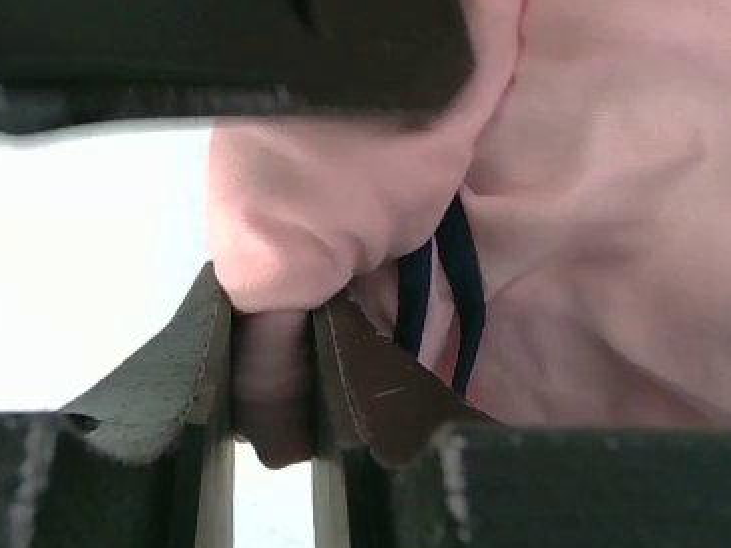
1. What left-right shift would put the TCP in line with the pink cloth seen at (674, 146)? I need it in centimeters. No need to be exact.
6 centimetres to the right.
2. How far away does the pink cloth sit from the point where this was shot? I need it in centimeters. No need to be exact.
12 centimetres.
